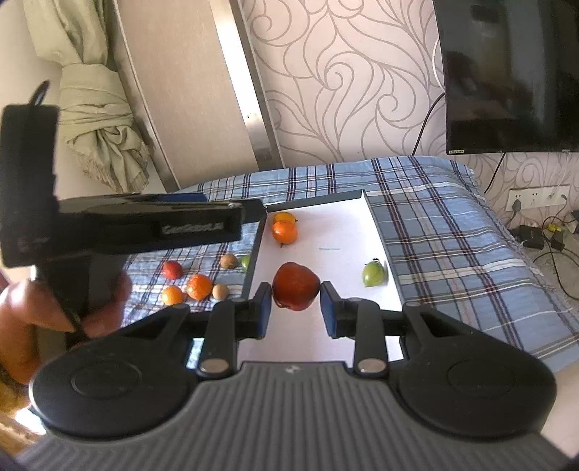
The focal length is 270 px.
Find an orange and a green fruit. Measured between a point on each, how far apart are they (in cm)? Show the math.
Orange: pixel (199, 286), depth ~ 35.7 cm
Green fruit: pixel (373, 274), depth ~ 30.3 cm
Gap in the image plane ~ 22.8 cm
Depth gap = 35.7 - 30.3 = 5.4 cm
Total distance = sqrt(gap in the image plane**2 + depth gap**2) = sqrt(22.8**2 + 5.4**2) = 23.4 cm
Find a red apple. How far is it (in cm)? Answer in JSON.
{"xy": [295, 291], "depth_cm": 13.5}
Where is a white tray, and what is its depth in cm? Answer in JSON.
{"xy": [336, 225], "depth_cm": 43.1}
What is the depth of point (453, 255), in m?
0.322
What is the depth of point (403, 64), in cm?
55.0
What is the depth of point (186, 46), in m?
0.541
